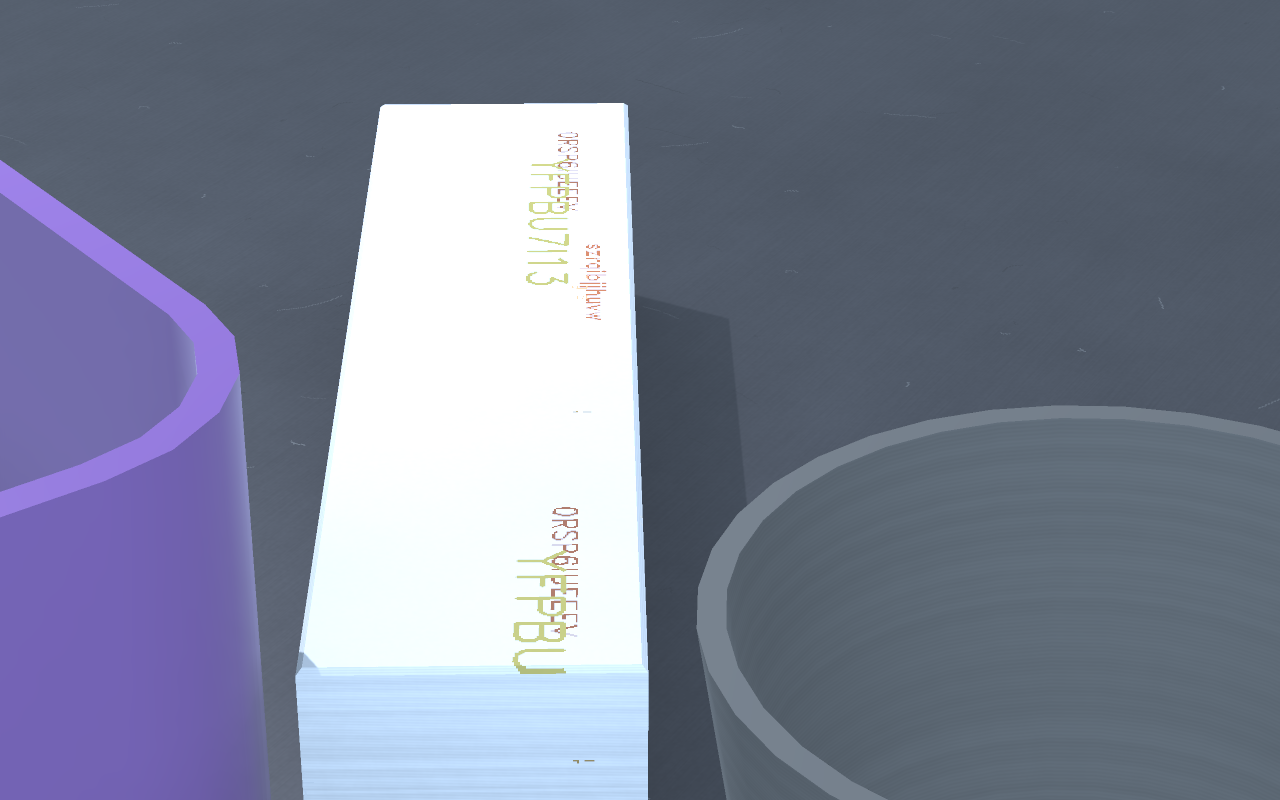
Estimate how far from the lens the box @ (484, 473) is. Tell me briefly.
=> I'd say 41.8 centimeters.
Find the difference in distance from the camera, point (494, 413) versus point (892, 721). Tell me briefly.
=> Something like 9.2 centimeters.
Kindly provide the distance between point (651, 367) and point (494, 413). Tell me briefly.
=> I get 9.8 centimeters.
Tell me how much more distant point (377, 106) is than point (8, 381). Tell me briefly.
=> Point (377, 106) sits 20.7 centimeters further back.
Give me the range from the camera to point (651, 367). Tell me briefly.
=> That's 52.8 centimeters.
